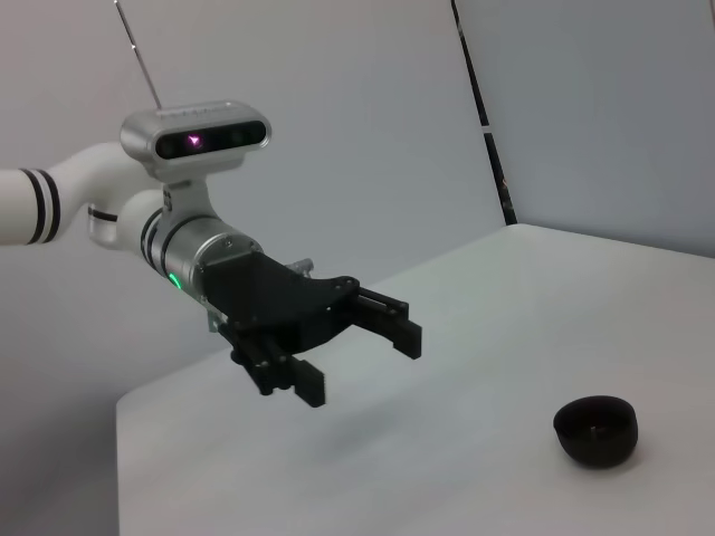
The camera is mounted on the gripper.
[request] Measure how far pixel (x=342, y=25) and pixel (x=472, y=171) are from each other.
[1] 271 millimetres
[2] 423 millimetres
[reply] 1
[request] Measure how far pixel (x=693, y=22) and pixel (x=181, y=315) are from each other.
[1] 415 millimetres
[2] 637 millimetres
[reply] 2
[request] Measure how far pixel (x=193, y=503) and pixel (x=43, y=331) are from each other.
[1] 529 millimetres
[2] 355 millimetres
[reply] 2
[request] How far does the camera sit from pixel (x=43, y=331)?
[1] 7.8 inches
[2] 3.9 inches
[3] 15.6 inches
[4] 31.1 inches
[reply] 4
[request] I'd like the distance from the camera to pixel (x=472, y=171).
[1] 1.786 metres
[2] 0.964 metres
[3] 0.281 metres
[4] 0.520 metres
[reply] 2
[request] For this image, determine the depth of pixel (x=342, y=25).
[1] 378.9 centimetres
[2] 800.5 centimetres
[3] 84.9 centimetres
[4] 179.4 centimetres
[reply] 3
